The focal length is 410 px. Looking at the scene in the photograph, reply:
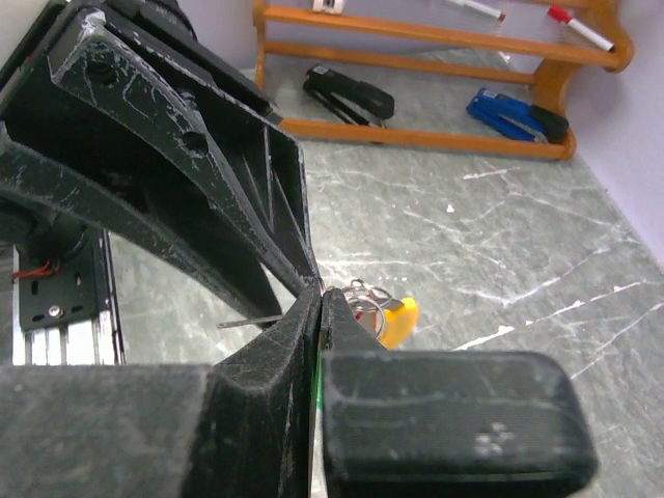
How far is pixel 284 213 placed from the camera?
18.2 centimetres

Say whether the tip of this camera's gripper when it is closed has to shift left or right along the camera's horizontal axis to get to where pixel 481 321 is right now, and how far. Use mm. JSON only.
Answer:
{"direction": "right", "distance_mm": 177}

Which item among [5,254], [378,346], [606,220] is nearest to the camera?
[378,346]

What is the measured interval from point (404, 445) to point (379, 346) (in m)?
0.06

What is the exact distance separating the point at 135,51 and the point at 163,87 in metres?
0.01

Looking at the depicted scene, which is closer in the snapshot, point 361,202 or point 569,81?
point 361,202

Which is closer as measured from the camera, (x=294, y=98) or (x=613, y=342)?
(x=613, y=342)

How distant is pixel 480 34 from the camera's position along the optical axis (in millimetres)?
509

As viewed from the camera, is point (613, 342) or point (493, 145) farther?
point (493, 145)

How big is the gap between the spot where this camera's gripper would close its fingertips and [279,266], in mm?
25

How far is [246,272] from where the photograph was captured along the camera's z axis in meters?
0.18

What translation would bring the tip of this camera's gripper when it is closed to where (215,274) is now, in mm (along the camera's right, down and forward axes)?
(-47, -5, 15)

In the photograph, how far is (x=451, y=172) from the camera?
60.8 centimetres

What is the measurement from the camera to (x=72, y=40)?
114mm

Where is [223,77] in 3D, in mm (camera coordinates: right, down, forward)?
(-48, -70, 168)

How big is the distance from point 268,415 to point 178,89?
0.425 feet

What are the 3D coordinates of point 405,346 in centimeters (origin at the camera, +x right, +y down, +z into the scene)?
(7.5, 11.5, 46.8)

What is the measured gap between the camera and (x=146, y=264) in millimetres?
465

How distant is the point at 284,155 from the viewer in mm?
194

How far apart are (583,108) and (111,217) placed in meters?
0.75

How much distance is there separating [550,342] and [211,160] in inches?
19.44

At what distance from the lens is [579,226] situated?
59.8 centimetres

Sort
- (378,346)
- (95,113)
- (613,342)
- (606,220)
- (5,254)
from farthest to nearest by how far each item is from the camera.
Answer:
(606,220) > (613,342) > (5,254) > (95,113) > (378,346)

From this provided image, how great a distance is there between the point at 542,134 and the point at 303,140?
14.73 inches

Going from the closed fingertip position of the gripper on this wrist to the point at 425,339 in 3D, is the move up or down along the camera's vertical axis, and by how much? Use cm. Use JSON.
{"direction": "down", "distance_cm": 9.3}

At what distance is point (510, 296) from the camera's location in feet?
1.72

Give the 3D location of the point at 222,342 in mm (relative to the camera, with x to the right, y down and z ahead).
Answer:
(-126, 104, 437)
